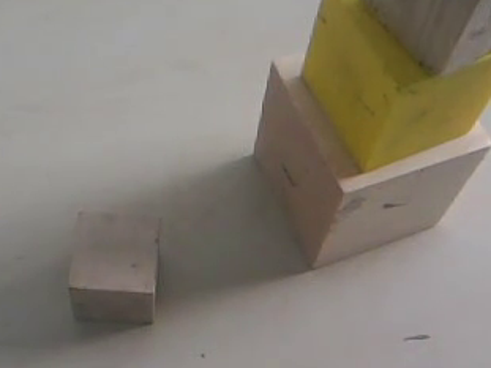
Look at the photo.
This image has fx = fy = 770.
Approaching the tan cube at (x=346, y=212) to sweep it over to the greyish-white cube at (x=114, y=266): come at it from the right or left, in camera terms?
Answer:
Right.
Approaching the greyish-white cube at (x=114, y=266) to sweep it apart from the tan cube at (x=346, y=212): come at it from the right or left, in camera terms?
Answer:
Right.
